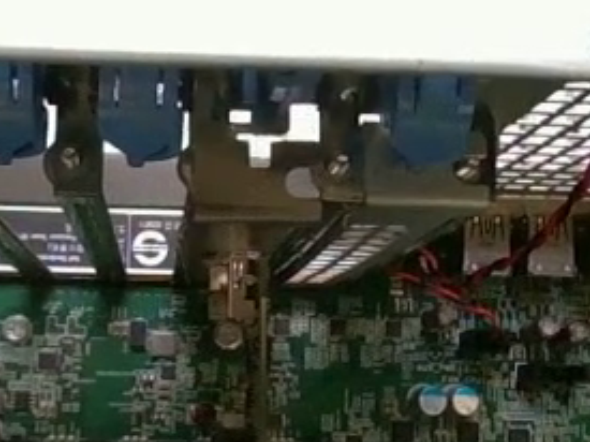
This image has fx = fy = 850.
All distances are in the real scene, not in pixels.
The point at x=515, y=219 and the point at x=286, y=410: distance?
roughly 80 mm
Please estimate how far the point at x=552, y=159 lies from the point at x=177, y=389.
They're about 113 mm apart.
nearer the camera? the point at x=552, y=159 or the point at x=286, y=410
The point at x=552, y=159 sits closer.
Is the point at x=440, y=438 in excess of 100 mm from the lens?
yes
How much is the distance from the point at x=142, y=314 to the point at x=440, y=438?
The distance is about 91 mm.
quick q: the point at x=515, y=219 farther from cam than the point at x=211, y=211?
yes
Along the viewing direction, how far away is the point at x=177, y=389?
I'd say 229 mm.
